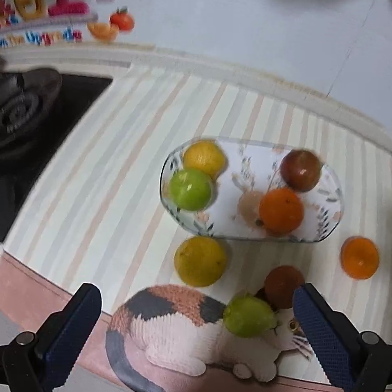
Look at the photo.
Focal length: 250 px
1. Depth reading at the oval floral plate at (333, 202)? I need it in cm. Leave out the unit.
35.1
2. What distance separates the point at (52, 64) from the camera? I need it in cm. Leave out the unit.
53.6
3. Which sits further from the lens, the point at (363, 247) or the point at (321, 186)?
point at (321, 186)
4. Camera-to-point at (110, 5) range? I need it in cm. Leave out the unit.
38.7
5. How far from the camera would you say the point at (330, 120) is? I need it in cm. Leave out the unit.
45.9
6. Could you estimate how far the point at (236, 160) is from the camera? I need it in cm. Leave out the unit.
38.8
